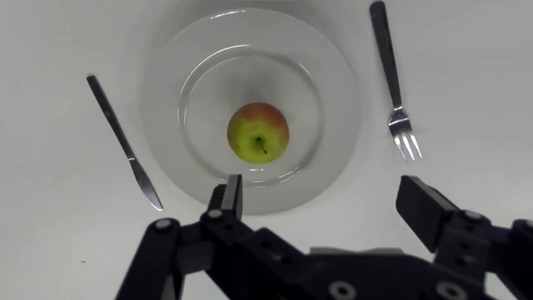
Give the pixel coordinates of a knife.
[121, 139]
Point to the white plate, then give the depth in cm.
[337, 90], 32.0 centimeters
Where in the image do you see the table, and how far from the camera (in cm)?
[54, 188], 41.0 centimeters
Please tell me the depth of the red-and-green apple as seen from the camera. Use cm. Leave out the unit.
28.6
